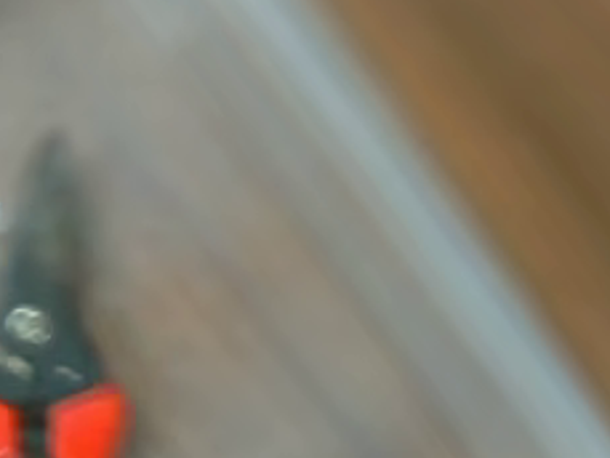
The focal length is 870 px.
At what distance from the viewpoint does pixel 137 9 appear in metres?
0.28

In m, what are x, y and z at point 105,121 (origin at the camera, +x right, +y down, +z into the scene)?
(-0.065, -0.035, 0.274)

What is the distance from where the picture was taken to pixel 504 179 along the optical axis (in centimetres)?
29.3

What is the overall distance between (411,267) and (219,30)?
98 mm

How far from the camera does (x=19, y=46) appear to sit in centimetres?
27.1

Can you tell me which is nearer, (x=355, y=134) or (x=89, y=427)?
(x=89, y=427)

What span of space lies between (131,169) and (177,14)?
0.05 meters

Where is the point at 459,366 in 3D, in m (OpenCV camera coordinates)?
(0.049, 0.045, 0.289)

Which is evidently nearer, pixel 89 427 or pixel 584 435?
pixel 89 427

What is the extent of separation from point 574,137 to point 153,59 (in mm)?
138

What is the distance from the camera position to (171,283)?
10.85 inches

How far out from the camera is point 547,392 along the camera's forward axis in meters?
0.29

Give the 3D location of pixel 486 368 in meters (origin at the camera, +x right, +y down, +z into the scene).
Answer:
(0.057, 0.046, 0.291)

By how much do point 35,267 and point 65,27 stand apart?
78 mm

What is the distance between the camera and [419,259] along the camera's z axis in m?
0.29

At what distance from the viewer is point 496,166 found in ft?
0.96

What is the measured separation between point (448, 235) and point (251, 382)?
79 mm

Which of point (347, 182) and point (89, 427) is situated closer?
point (89, 427)

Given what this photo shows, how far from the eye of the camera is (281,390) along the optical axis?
280 millimetres

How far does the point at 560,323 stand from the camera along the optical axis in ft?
0.97
